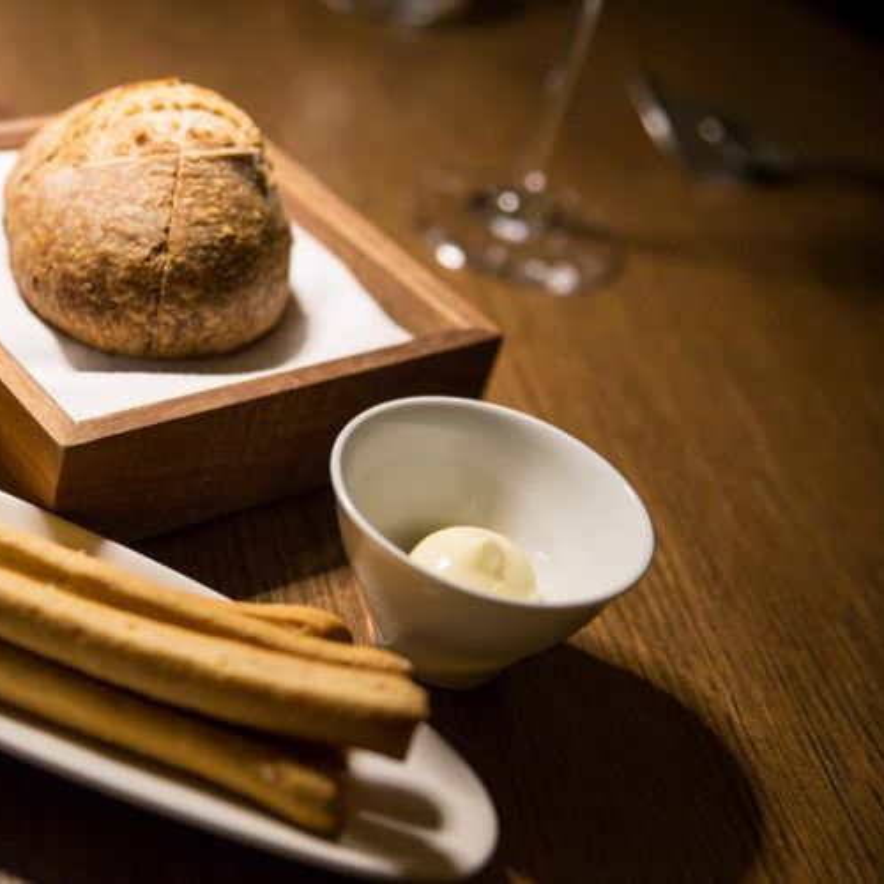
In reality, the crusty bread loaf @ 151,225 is 0.096 metres wide.
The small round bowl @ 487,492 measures 0.094 metres across.
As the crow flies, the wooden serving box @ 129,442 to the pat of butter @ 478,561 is 0.104 metres.
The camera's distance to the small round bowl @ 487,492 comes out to 0.569 metres.
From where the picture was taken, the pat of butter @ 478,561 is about 0.530 metres away.
